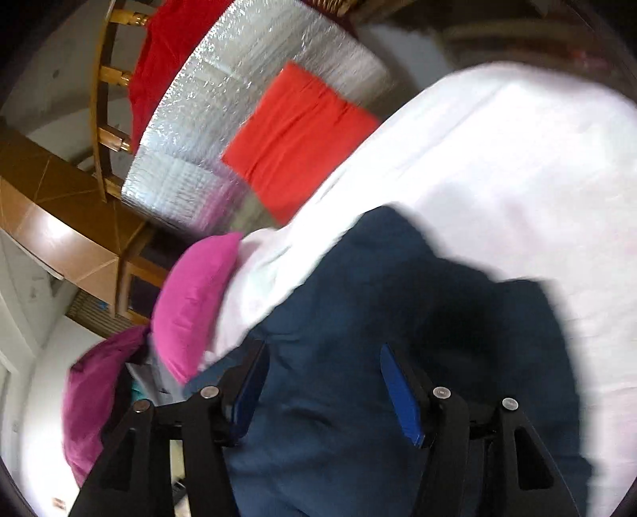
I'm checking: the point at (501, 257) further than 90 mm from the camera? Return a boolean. true
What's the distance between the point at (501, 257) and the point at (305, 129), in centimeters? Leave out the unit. 58.0
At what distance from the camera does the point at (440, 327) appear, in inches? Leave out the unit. 5.7
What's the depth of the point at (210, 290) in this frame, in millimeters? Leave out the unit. 515
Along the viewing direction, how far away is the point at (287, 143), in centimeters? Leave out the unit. 58.9
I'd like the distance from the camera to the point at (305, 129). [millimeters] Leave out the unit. 562
